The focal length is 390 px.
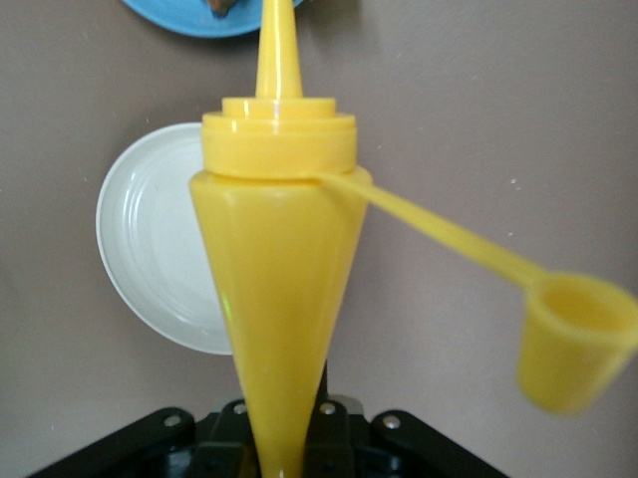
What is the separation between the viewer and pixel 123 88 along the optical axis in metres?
0.295

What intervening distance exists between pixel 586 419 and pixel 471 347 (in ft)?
0.461

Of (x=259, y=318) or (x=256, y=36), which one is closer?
(x=259, y=318)

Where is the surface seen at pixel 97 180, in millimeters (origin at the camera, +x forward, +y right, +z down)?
(326, -191, -51)

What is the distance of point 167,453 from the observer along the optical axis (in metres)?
0.103

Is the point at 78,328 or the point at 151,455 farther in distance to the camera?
the point at 78,328

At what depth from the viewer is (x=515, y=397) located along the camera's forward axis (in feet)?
1.194

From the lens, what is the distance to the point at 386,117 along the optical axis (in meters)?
0.285

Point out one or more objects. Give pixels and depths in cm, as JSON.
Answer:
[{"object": "yellow squeeze bottle", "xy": [274, 259], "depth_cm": 8.0}, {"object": "blue plate", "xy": [199, 15], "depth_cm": 25.8}]

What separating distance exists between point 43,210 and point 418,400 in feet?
1.283

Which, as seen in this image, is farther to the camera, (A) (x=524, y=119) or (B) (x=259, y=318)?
(A) (x=524, y=119)

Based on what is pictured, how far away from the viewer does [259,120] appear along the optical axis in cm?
7.8

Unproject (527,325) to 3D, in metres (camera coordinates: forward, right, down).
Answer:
(0.126, 0.068, 0.028)

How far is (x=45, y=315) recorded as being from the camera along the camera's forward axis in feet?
1.262

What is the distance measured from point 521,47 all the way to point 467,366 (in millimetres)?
267

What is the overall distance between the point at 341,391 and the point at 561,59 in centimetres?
33.3

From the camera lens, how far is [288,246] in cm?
7.9

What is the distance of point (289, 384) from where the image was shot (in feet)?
0.325
